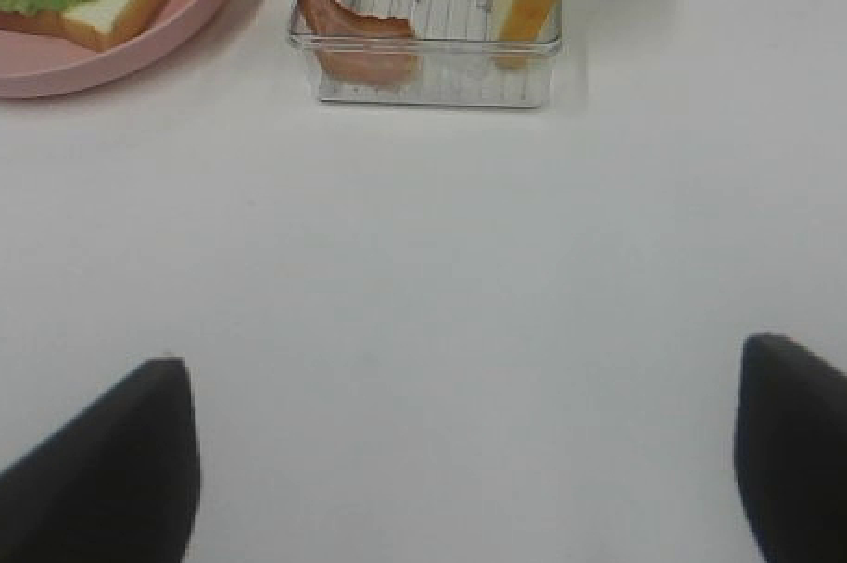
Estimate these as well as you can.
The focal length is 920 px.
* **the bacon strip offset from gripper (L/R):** 2.8 cm left
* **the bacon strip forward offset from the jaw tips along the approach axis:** 34.1 cm
